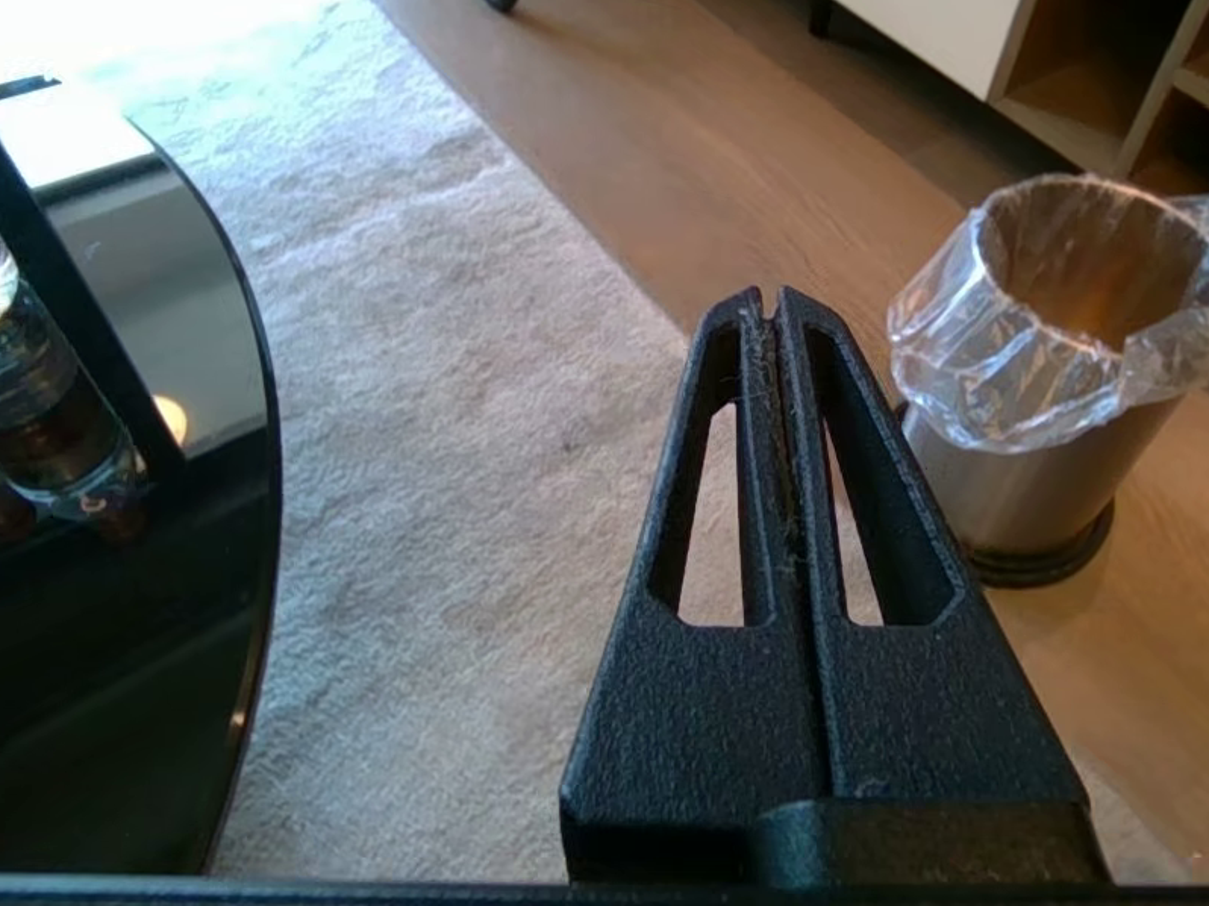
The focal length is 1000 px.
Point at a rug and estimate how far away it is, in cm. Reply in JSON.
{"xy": [477, 355], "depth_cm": 103.7}
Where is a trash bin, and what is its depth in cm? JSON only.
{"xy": [1084, 305], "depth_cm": 85.2}
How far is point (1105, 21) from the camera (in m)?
1.170
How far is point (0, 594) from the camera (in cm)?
39.1
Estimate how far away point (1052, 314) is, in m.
0.872
